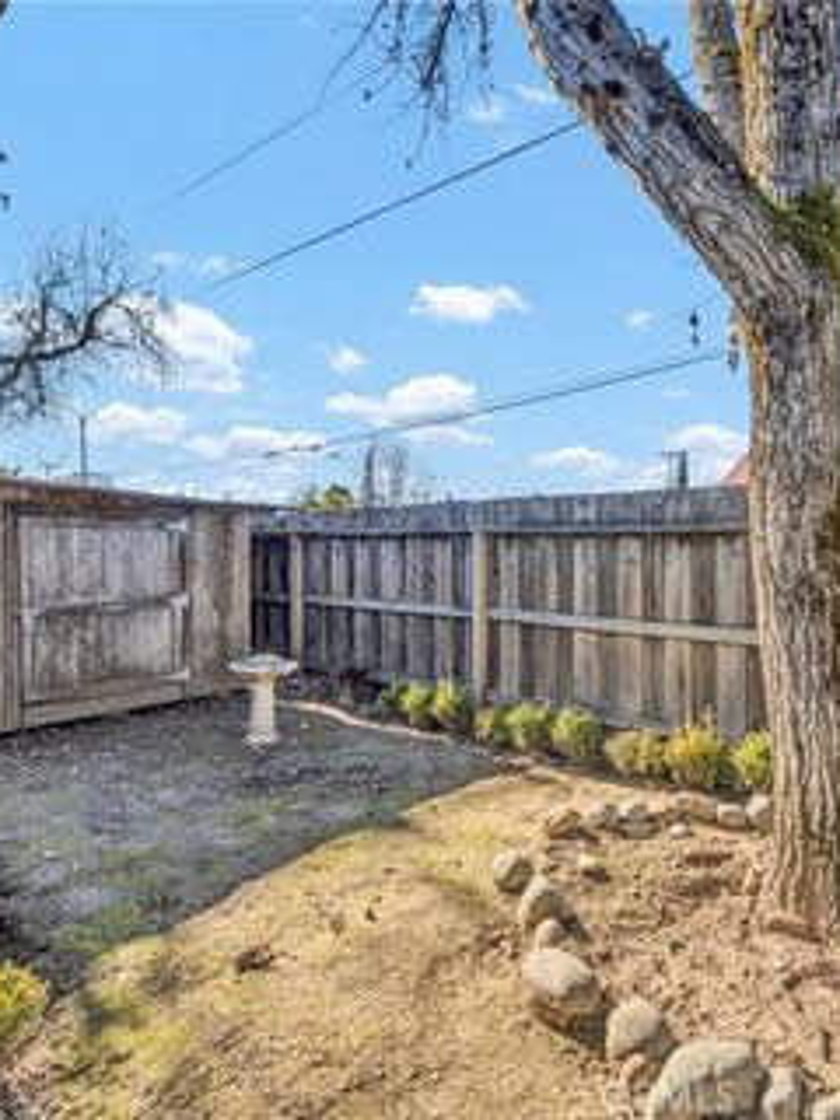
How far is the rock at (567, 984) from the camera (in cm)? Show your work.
Opposite edges: (521, 984), (603, 985)
Real size ~ 24.2 cm
Size in pixels = sqrt((603 - 521)**2 + (985 - 984)**2) = 82 px
Focal length ~ 790 px
Distance from the camera = focal length * real size / size in pixels = 790 * 24.2 / 82 = 233.1 cm
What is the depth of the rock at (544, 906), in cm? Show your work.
Opposite edges: (514, 911), (574, 911)
Real size ~ 20.8 cm
Size in pixels = 574 - 514 = 60 px
Distance from the camera = focal length * real size / size in pixels = 790 * 20.8 / 60 = 273.9 cm
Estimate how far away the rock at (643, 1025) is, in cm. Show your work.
Opposite edges: (604, 1030), (672, 1030)
Real size ~ 19.0 cm
Size in pixels = 672 - 604 = 68 px
Distance from the camera = focal length * real size / size in pixels = 790 * 19.0 / 68 = 220.7 cm
